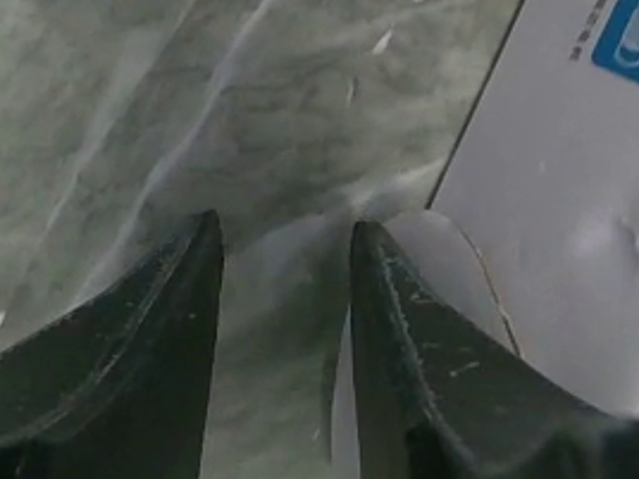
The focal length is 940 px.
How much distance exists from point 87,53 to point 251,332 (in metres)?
0.058

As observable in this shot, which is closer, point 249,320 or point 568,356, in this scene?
point 568,356

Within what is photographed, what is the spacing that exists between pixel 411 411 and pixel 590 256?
0.190 feet

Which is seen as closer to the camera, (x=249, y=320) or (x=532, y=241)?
(x=532, y=241)

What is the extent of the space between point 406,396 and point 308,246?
81 millimetres

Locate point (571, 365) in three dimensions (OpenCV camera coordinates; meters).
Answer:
(0.034, 0.017, 0.127)

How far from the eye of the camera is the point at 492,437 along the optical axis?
2.83 inches

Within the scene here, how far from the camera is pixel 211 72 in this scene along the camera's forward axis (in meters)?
0.142

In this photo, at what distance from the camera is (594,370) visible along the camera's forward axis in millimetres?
124

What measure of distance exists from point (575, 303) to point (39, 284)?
81 mm

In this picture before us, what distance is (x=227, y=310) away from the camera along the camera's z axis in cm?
16.2

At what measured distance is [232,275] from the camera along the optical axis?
0.523 feet

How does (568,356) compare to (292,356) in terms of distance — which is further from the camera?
(292,356)

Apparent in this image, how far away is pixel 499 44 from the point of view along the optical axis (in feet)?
0.523

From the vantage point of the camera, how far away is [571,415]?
7.8cm

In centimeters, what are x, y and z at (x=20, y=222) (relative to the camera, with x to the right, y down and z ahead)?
(-4.5, -0.3, 14.2)

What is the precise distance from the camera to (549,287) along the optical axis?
134 millimetres

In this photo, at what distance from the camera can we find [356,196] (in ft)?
0.531

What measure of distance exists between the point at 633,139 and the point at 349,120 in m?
0.048

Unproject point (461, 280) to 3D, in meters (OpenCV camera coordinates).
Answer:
(0.022, 0.006, 0.149)

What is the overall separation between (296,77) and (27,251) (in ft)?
0.163
